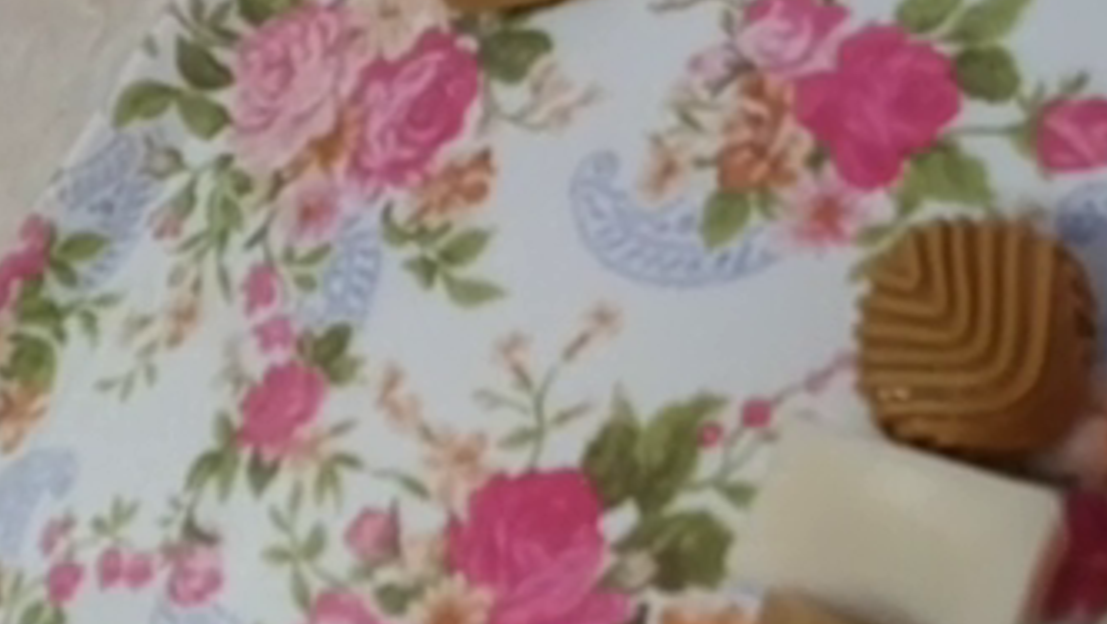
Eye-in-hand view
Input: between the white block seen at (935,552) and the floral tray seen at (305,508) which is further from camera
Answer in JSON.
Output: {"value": "floral tray"}
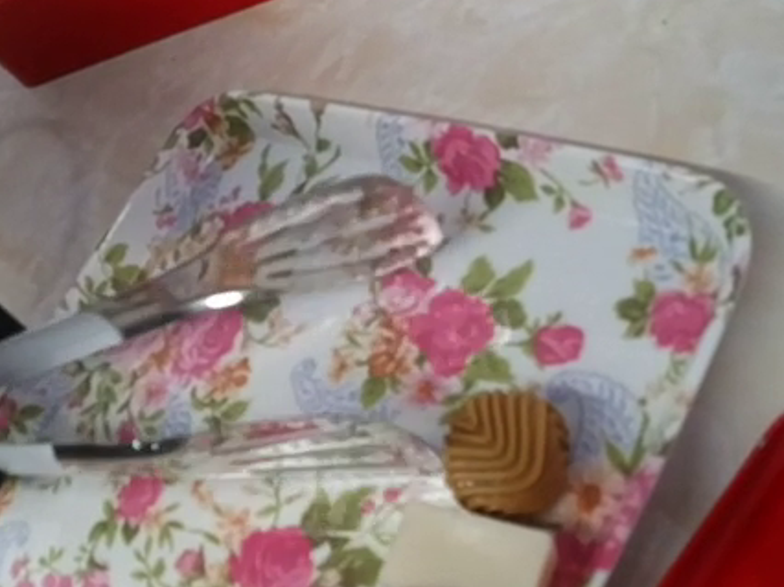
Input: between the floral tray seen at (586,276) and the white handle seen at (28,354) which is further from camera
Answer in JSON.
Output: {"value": "white handle"}
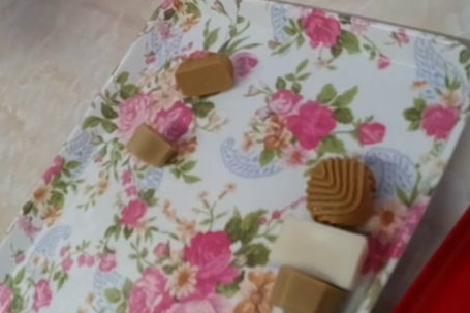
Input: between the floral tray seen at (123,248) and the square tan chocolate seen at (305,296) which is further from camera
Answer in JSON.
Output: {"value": "floral tray"}
